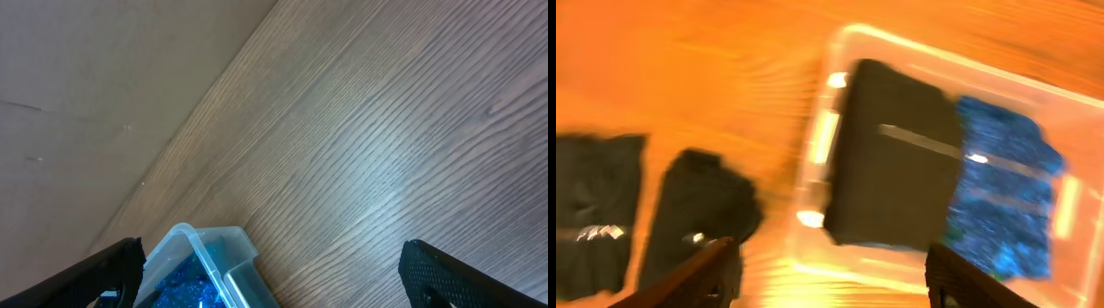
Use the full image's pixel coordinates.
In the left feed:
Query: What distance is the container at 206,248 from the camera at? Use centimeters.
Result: Its depth is about 37.5 centimeters.
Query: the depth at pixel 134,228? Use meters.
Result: Depth: 0.649 meters.
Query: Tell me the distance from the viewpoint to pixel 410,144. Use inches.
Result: It's 15.0 inches away.
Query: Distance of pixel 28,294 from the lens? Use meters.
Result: Roughly 0.058 meters.
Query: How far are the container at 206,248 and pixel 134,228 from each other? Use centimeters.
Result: Somewhere around 36.4 centimeters.
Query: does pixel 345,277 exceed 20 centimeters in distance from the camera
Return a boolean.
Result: True
